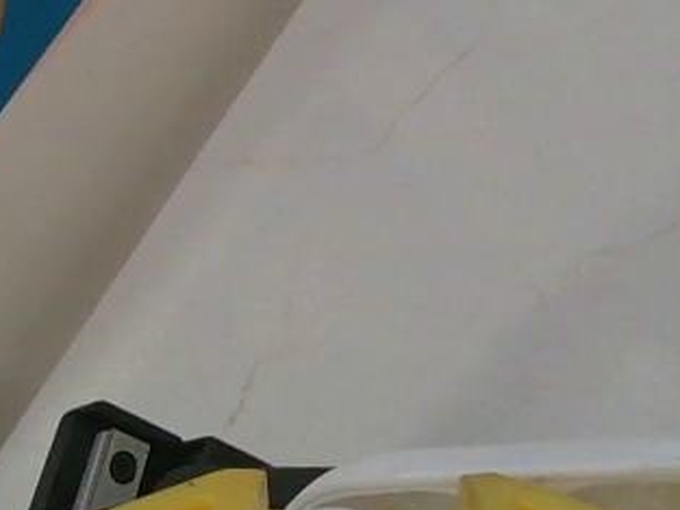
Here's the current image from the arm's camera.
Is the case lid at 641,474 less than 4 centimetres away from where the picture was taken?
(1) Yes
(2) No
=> (2)
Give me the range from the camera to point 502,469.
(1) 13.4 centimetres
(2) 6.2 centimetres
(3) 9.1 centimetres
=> (3)
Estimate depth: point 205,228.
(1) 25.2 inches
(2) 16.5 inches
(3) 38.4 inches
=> (1)
